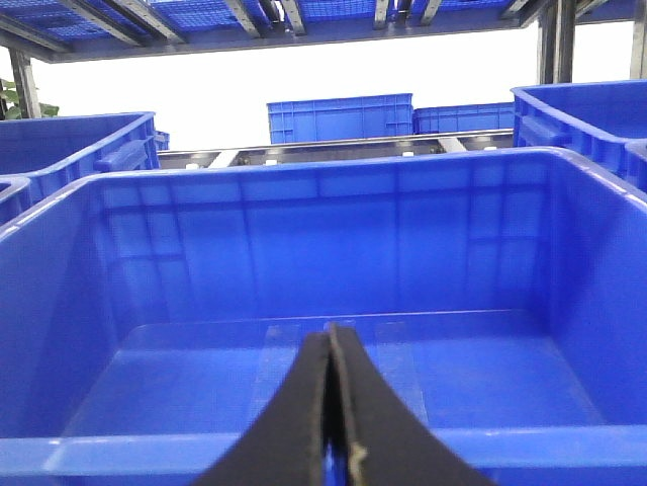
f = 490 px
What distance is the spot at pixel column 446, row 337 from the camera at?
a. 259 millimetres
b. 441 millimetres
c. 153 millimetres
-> b. 441 millimetres
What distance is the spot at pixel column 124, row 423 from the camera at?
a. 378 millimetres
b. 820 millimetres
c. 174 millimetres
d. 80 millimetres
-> a. 378 millimetres
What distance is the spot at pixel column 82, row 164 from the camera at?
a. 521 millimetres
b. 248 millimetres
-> a. 521 millimetres
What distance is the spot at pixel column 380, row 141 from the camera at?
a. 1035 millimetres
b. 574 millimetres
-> a. 1035 millimetres
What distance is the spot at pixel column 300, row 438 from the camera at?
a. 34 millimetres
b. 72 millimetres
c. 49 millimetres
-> b. 72 millimetres
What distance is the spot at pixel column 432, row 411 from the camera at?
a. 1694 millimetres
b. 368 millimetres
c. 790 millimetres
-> b. 368 millimetres
